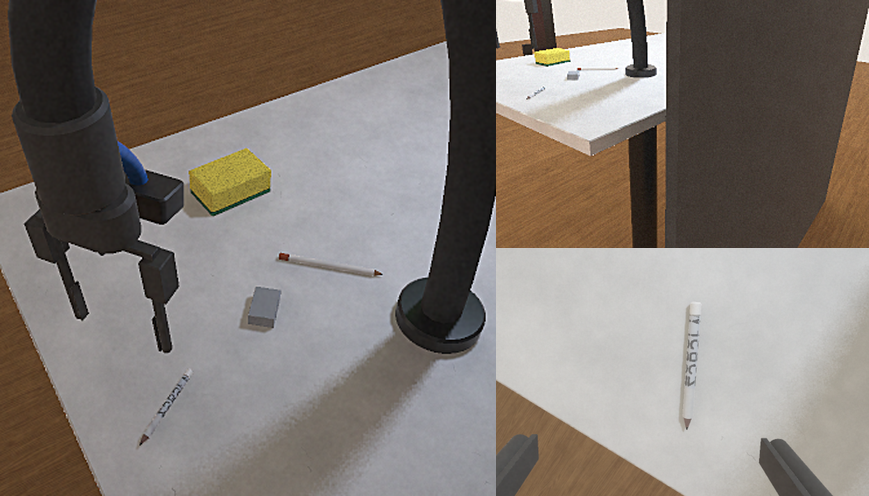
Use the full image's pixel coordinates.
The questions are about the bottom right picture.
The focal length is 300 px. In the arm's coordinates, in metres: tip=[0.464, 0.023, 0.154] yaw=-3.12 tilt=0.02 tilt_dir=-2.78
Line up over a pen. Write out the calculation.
Pen: at (691, 362)
Going straight down, the gripper lands at: (646, 368)
Offset right in the picture ≈ 0.029 m
Offset up in the picture ≈ 0.006 m
Picture right, in the arm's axes = (cos(yaw), sin(yaw)) = (cos(-3.12), sin(-3.12)) = (-1.000, -0.022)
Picture up, in the arm's axes = (-sin(yaw), cos(yaw)) = (0.022, -1.000)
Move = offset right × picture right + offset up × picture up = 0.029 × (-1.000, -0.022) + 0.006 × (0.022, -1.000) = (-0.029, -0.007) m
New position = tip + move = (0.464, 0.023) + (-0.029, -0.007) = (0.435, 0.016) m
Distance to move = √((-0.029)² + (-0.007)²) = 0.030 m
Lined up before moving (within 0.02 m)? 0.030 ≥ 0.02, so no
